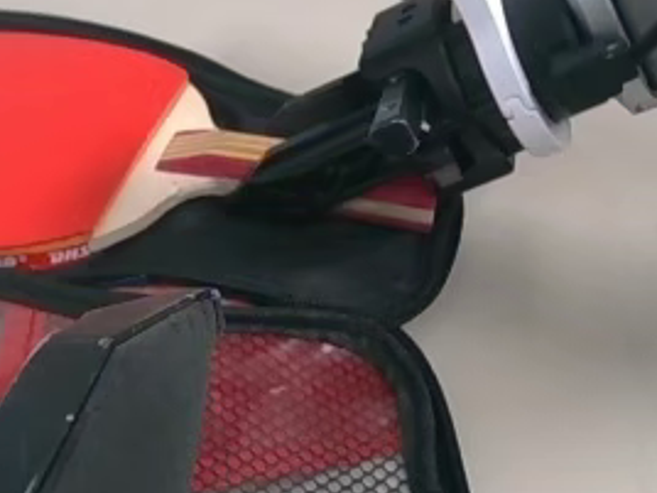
| far object the point at (91, 459) vs the point at (344, 344) | The point at (344, 344) |
| handle pixel | (221, 153) |
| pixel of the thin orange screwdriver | Thin orange screwdriver not visible |
